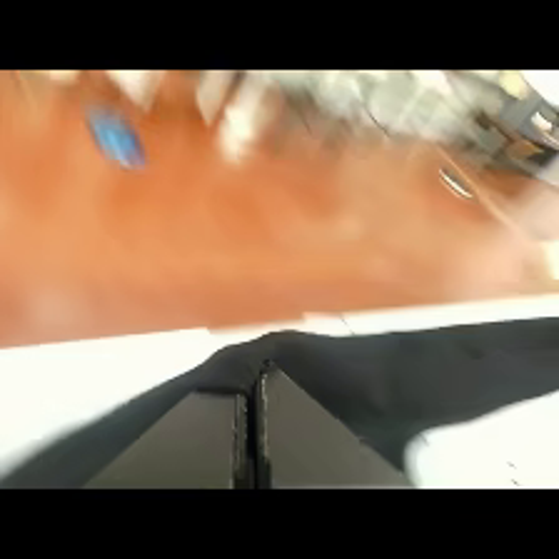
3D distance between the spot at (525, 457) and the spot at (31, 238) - 94.6 cm
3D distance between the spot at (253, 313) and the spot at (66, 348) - 33.9 cm
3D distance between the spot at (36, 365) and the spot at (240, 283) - 42.0 cm
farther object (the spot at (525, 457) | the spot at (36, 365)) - the spot at (525, 457)
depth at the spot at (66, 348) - 78.2 cm
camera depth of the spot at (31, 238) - 88.6 cm
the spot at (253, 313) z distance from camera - 101.8 cm
